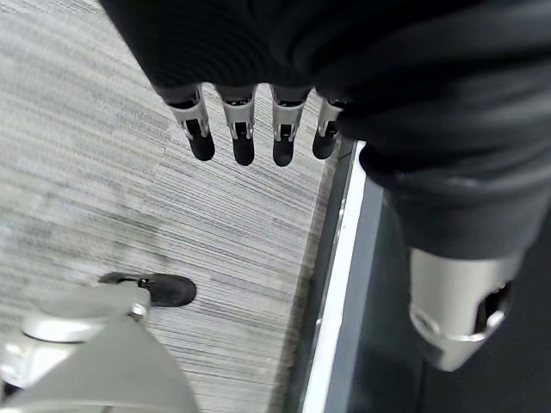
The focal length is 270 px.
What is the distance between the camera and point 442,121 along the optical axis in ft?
0.143

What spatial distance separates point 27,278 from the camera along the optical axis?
494 mm

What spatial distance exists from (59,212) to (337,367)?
2.123 feet

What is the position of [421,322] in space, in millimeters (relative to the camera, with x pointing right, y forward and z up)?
(33, 65, -24)

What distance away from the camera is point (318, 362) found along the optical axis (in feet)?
1.864

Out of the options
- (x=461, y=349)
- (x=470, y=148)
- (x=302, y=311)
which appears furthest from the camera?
(x=302, y=311)

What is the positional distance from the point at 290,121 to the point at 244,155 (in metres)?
0.070

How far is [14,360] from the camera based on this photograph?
225 mm

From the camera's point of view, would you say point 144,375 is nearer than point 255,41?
No

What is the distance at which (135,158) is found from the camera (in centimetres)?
59.8

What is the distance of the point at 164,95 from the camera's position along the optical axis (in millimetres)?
96

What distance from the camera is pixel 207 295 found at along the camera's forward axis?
0.631 meters

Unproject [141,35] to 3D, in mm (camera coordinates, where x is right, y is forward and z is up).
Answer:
(-33, 63, 43)

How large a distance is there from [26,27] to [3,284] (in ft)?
1.672

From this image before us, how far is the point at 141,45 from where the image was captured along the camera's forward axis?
0.218 ft

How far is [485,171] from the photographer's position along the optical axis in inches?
1.78

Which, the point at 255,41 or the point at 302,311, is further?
the point at 302,311

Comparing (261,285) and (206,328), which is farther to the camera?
(261,285)

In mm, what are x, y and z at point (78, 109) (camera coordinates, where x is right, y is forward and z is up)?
(-425, 561, 234)

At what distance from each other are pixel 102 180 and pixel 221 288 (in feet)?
1.143

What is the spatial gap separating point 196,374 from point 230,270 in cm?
23.6

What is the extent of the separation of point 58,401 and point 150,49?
0.150 metres

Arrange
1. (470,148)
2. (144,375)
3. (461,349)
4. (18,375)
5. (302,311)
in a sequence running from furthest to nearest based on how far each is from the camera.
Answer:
1. (302,311)
2. (18,375)
3. (144,375)
4. (461,349)
5. (470,148)
